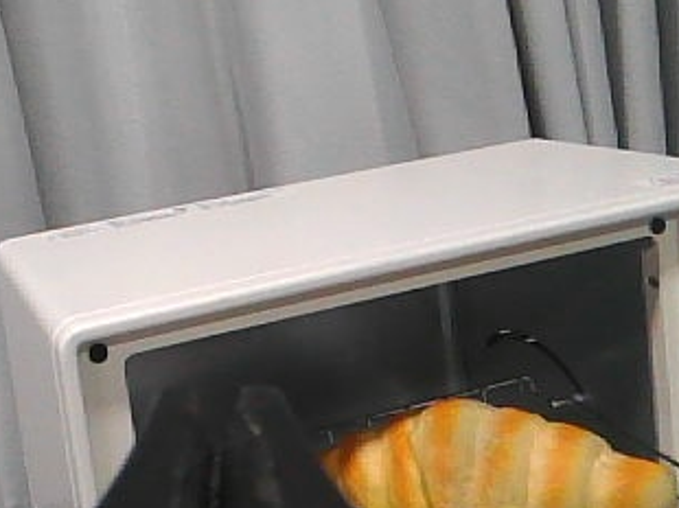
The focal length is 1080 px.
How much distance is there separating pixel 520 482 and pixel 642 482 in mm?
51

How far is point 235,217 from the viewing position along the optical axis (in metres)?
0.57

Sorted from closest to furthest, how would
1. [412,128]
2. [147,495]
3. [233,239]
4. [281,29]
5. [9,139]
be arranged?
1. [147,495]
2. [233,239]
3. [9,139]
4. [281,29]
5. [412,128]

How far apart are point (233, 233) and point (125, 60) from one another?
0.21 metres

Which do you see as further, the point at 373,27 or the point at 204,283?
the point at 373,27

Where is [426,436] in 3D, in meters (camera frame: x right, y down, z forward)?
(0.036, 0.078, 0.484)

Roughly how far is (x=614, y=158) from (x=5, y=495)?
0.45 m

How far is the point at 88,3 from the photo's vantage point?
0.69m

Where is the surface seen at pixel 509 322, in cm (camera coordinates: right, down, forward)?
(9.7, 3.9, 65.0)

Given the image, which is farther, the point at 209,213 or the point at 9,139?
the point at 9,139

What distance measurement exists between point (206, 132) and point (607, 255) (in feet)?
1.01

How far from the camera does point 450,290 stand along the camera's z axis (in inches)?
25.37

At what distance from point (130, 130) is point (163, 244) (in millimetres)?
203

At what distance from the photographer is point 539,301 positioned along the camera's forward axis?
0.63m

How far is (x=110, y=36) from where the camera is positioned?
69.1cm

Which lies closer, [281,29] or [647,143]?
[281,29]

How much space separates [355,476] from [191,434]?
1.337 feet

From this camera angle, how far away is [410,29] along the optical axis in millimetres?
812

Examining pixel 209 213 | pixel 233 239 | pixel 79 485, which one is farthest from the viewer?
pixel 209 213

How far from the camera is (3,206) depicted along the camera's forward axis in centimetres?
67.2

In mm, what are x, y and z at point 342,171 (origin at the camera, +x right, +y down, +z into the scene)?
(2, -59, 775)

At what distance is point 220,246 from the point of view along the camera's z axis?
511mm

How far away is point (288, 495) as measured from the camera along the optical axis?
3.53 inches
